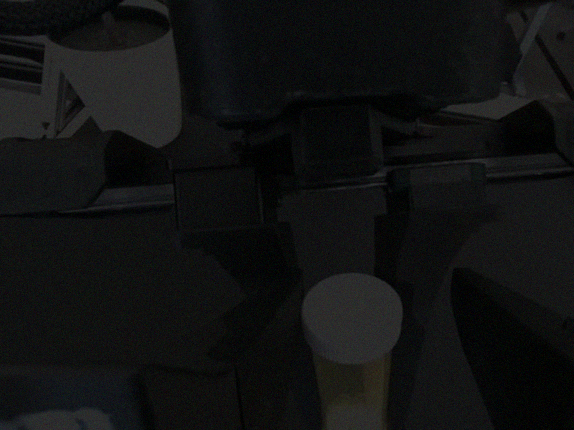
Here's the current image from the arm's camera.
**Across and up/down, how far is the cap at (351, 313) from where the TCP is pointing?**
0.007 m to the left and 0.003 m down in the end effector's frame.

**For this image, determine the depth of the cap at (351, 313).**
Somewhere near 0.100 m.

